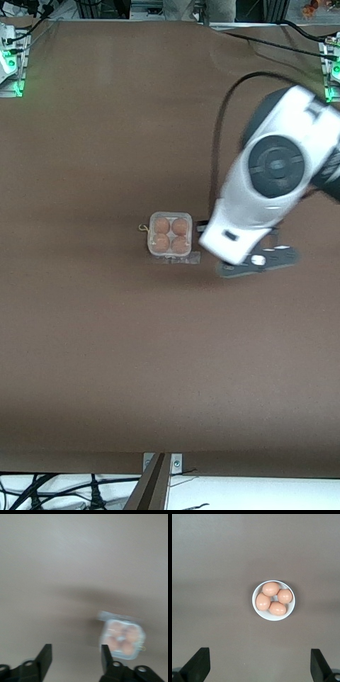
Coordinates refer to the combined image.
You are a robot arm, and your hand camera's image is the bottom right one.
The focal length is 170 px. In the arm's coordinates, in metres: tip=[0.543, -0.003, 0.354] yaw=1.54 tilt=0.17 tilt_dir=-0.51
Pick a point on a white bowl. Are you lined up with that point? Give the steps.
White bowl: pixel (273, 600)
Going straight down, the gripper lands at: (277, 579)
Error right in the picture ~ -0.012 m
Error up in the picture ~ -0.063 m
Picture right, in the arm's axes = (cos(yaw), sin(yaw)) = (cos(1.54), sin(1.54)) = (0.031, 1.000)
Picture up, in the arm's axes = (-sin(yaw), cos(yaw)) = (-1.000, 0.031)
Move = error right * picture right + error up * picture up = -0.012 * (0.031, 1.000) + (-0.063) * (-1.000, 0.031) = (0.063, -0.014) m
Goal = tip + move = (0.543, -0.003) + (0.063, -0.014) = (0.606, -0.017) m
Distance to move = sqrt(0.063**2 + (-0.014)**2) = 0.065 m
Lined up (within 0.02 m)? 0.065 >= 0.02, so no
